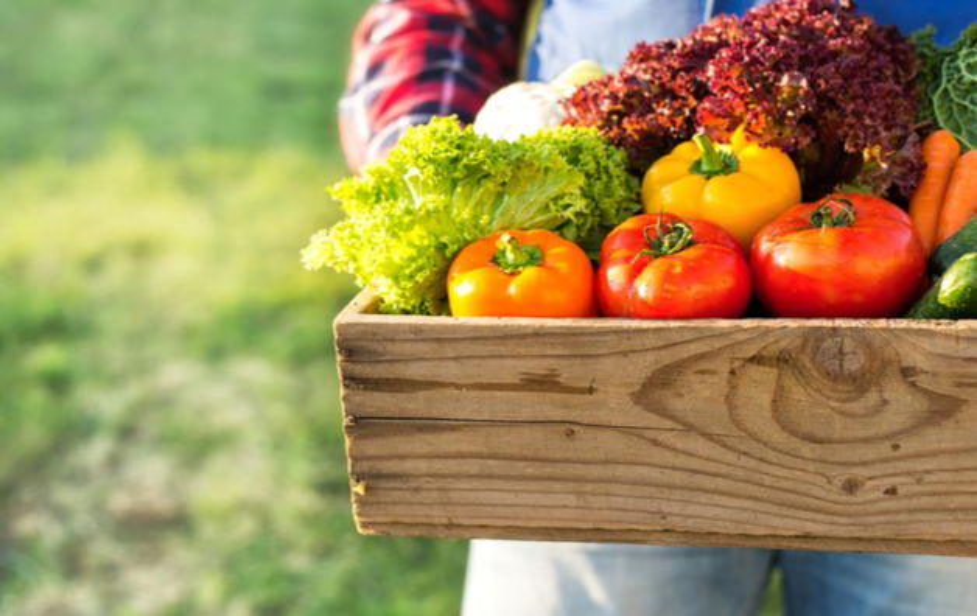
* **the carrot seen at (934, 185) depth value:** 0.963 m
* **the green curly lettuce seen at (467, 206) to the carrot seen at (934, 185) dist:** 0.269 m
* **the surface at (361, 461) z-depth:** 0.906 m
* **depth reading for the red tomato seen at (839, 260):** 0.876 m
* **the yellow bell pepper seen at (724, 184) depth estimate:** 0.948 m
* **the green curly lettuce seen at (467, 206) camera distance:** 0.952 m
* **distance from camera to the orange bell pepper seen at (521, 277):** 0.890 m
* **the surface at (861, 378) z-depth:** 0.844 m
